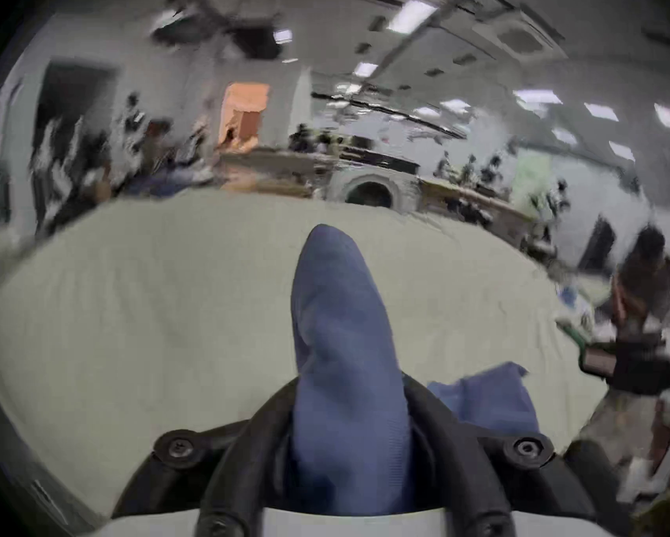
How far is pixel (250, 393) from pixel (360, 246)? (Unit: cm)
Somewhere around 47.7 cm.
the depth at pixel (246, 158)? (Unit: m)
The camera is 1.308 m from pixel (246, 158).
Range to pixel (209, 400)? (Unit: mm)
About 197 mm from the camera.
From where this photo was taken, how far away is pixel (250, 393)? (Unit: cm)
Approximately 21.7 cm.
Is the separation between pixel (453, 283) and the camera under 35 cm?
No.
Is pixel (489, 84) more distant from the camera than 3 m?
Yes.
